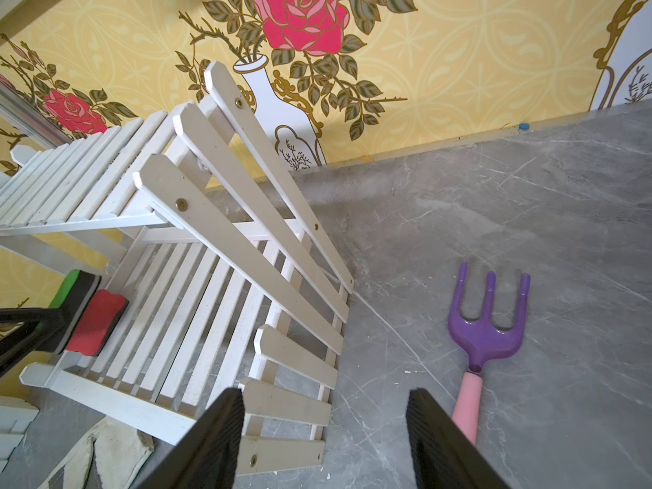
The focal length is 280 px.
| the red eraser at pixel 96,323 offset from the gripper tips along pointing direction | 19 centimetres |
| the red eraser at pixel 96,323 left/right of gripper | left |
